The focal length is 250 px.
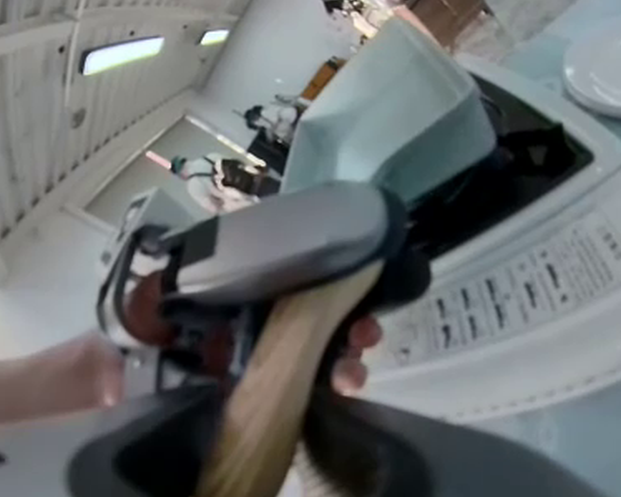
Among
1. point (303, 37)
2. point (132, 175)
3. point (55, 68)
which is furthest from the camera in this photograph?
point (303, 37)

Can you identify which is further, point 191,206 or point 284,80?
point 284,80

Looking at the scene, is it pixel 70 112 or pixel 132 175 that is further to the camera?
pixel 132 175

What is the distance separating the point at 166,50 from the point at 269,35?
7.290 ft

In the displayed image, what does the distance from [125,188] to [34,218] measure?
1403mm

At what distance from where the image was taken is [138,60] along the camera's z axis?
2271 mm

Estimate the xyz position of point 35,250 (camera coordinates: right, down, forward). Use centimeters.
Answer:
(-276.3, -2.8, 160.1)

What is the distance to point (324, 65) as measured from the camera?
14.693 ft

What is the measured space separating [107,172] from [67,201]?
2.467 ft

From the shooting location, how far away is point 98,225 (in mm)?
2220

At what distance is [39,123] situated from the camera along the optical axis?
1236 mm

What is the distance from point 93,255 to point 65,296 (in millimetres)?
568

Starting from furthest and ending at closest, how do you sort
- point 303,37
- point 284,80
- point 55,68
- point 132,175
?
point 284,80 → point 303,37 → point 132,175 → point 55,68

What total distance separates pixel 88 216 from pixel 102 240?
34.0 centimetres

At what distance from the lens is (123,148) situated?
9.616 ft

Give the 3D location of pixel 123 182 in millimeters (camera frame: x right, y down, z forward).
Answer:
(-2638, -1020, 2910)

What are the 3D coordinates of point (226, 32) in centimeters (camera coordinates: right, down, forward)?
(-124.8, -381.9, 345.8)

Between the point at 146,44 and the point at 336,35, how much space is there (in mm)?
3822

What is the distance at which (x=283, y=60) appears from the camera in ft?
14.627

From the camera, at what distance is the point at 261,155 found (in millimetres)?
4197

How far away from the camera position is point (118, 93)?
230.5 cm

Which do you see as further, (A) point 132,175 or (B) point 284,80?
(B) point 284,80

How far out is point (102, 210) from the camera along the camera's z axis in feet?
8.201
